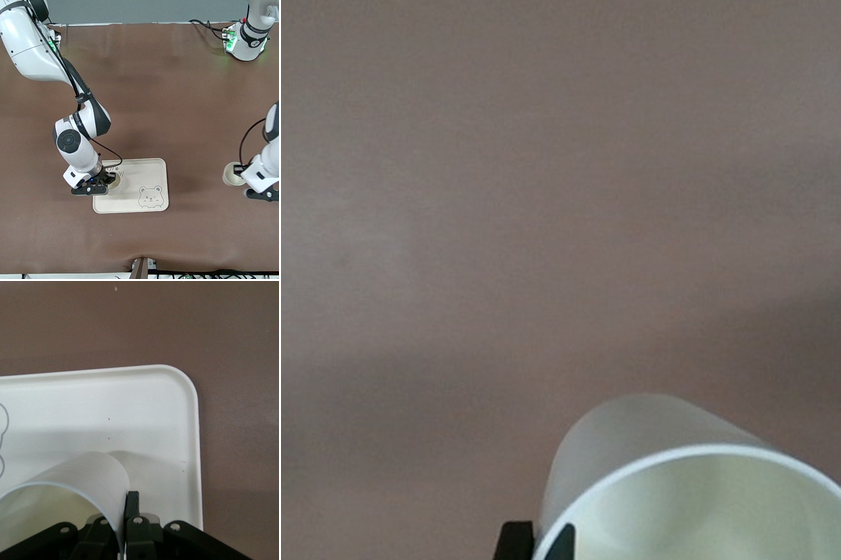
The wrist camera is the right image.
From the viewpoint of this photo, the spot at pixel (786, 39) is 35.1 cm away.
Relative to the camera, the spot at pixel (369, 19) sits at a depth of 35.8 cm.
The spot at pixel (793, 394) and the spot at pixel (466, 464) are 19.2 cm apart.
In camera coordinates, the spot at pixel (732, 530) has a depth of 20.4 cm.
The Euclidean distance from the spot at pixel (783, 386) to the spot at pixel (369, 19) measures 29.8 cm.
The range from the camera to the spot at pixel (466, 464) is 38.0 cm.
